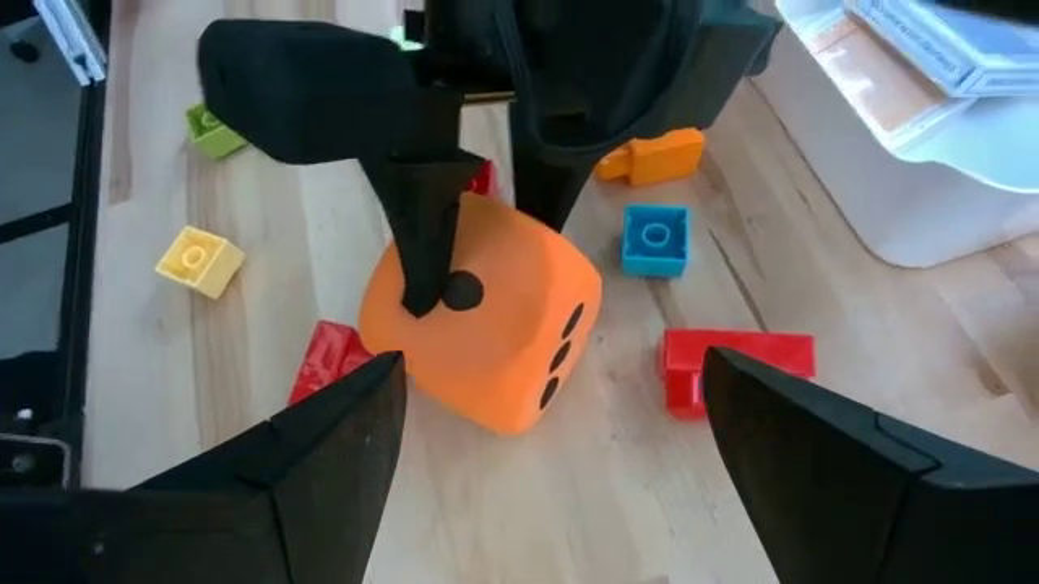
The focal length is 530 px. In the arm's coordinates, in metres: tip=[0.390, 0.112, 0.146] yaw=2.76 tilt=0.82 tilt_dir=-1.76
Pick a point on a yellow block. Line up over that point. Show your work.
Yellow block: pixel (197, 257)
Going straight down, the gripper lands at: (604, 469)
Offset right in the picture ≈ -0.226 m
Offset up in the picture ≈ 0.116 m
Picture right, in the arm's axes = (cos(yaw), sin(yaw)) = (cos(2.76), sin(2.76)) = (-0.928, 0.372)
Picture up, in the arm's axes = (-sin(yaw), cos(yaw)) = (-0.372, -0.928)
Move = offset right × picture right + offset up × picture up = -0.226 × (-0.928, 0.372) + 0.116 × (-0.372, -0.928) = (0.167, -0.192) m
Target = tip + move = (0.390, 0.112) + (0.167, -0.192) = (0.557, -0.080) m
Distance to move = √(0.167² + (-0.192)²) = 0.254 m
Lined up already (within 0.02 m)? 0.254 ≥ 0.02, so no
